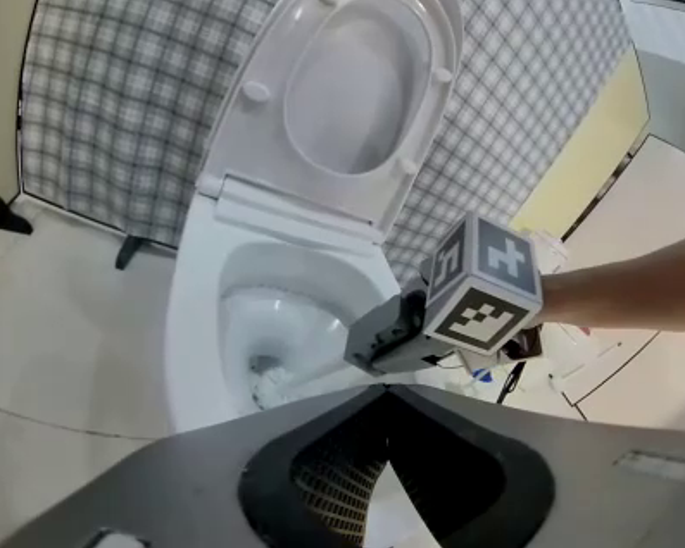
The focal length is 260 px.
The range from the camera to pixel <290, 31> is 10.9 inches.
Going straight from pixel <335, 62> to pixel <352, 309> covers 17.5 inches.
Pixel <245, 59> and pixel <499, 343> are 17.9 inches apart.
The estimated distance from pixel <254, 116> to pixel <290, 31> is 5.3 inches.
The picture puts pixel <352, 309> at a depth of 19.1 inches.
